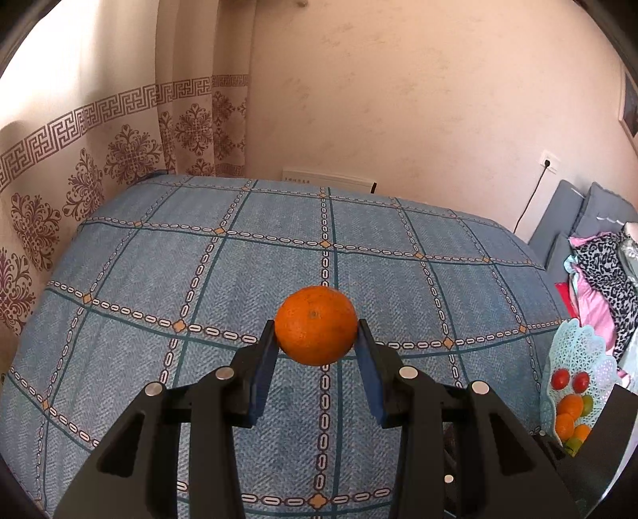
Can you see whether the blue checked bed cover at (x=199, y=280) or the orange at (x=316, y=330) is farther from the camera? blue checked bed cover
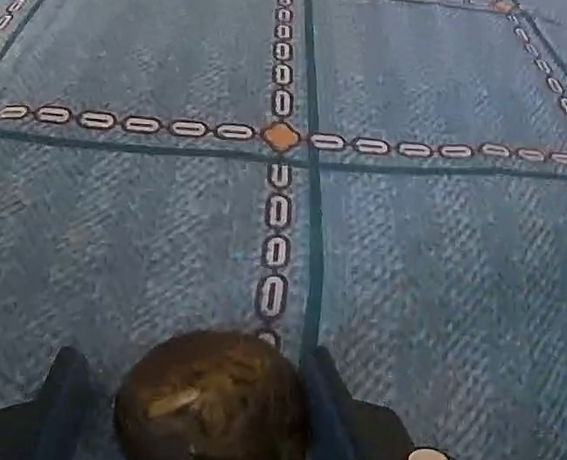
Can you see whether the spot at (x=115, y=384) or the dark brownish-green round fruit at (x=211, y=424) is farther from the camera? spot at (x=115, y=384)
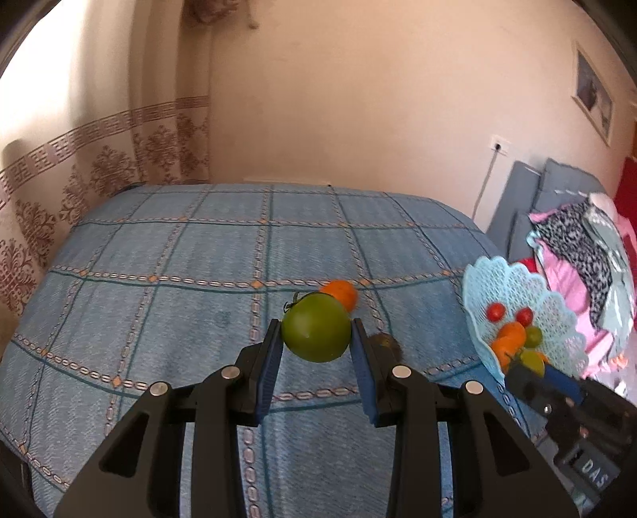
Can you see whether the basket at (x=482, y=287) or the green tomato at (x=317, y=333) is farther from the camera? basket
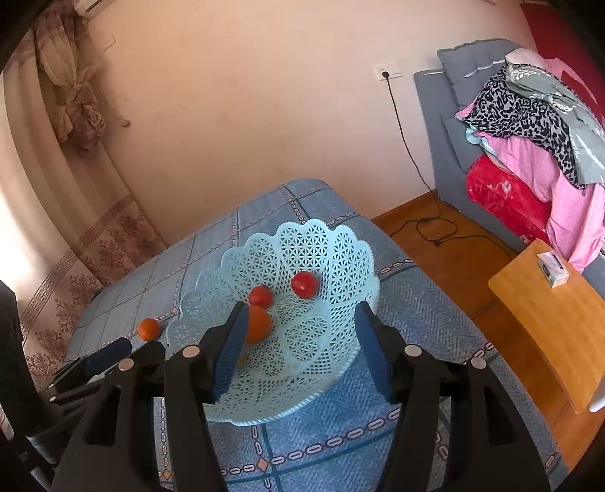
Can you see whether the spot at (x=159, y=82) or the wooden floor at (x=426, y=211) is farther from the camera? wooden floor at (x=426, y=211)
